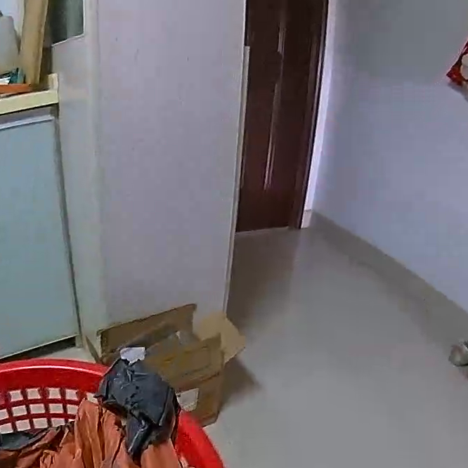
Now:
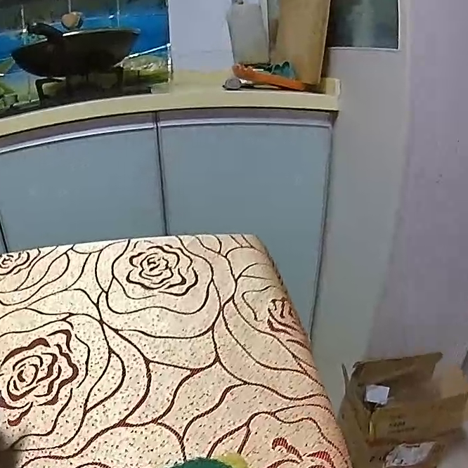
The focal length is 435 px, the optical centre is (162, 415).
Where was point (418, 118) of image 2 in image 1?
[105, 92]
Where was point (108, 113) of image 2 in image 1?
out of view
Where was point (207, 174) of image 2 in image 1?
out of view
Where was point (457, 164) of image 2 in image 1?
[158, 124]
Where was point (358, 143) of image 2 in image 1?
[71, 129]
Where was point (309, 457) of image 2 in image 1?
out of view
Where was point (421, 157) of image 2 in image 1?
[114, 127]
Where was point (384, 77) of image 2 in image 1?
[79, 63]
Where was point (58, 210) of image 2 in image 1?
out of view
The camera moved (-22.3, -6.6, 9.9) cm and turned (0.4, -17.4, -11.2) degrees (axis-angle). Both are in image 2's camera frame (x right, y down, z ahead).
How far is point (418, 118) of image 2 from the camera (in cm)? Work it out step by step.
Same point in image 1: (105, 92)
Lens distortion: too large to triangulate
Depth ≈ 48.6 cm
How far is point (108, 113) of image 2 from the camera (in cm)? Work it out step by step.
Same point in image 1: out of view, so can't triangulate
Depth ≈ 69.6 cm
